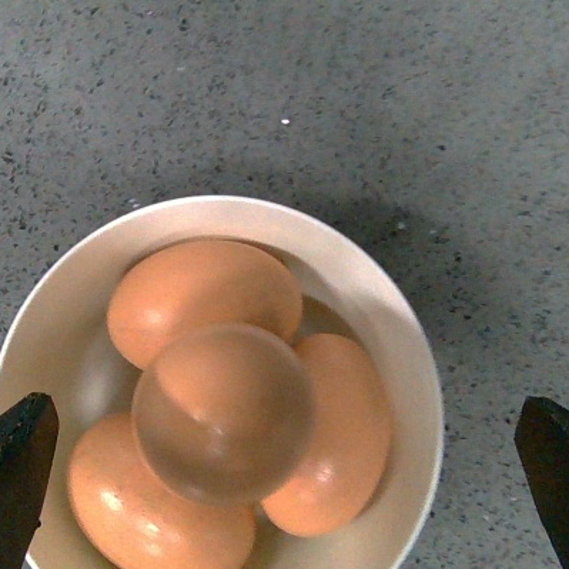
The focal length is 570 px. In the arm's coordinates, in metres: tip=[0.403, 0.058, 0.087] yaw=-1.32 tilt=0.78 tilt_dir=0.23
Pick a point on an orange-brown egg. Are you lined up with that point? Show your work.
Orange-brown egg: at (176, 542)
Going straight down, the gripper lands at: (269, 414)
Error right in the picture: about -0.020 m
Error up in the picture: about -0.031 m
Picture right, in the arm's axes = (cos(yaw), sin(yaw)) = (cos(-1.32), sin(-1.32)) = (0.248, -0.969)
Picture up, in the arm's axes = (-sin(yaw), cos(yaw)) = (0.969, 0.248)
Move = error right * picture right + error up * picture up = -0.020 * (0.248, -0.969) + (-0.031) * (0.969, 0.248) = (-0.035, 0.012) m
Target = tip + move = (0.403, 0.058) + (-0.035, 0.012) = (0.368, 0.070) m
Distance to move = sqrt((-0.035)^2 + 0.012^2) = 0.037 m
Lined up (within 0.02 m)? 0.037 >= 0.02, so no
